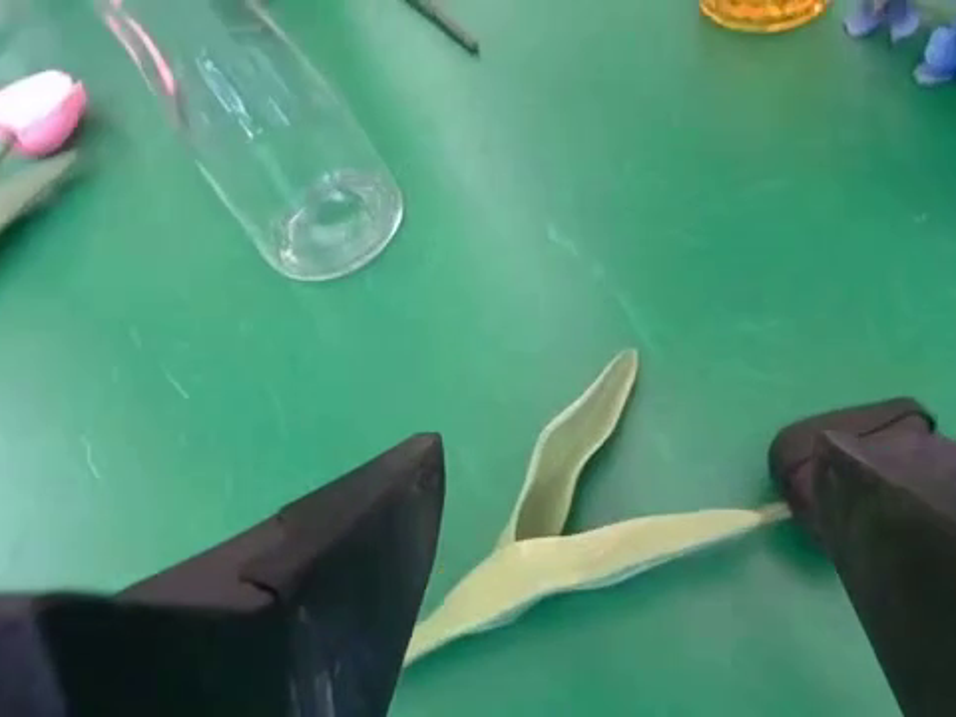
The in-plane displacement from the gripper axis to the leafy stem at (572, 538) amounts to 1.0 centimeters left and 4.7 centimeters down.
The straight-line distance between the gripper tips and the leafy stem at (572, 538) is 6.3 centimeters.
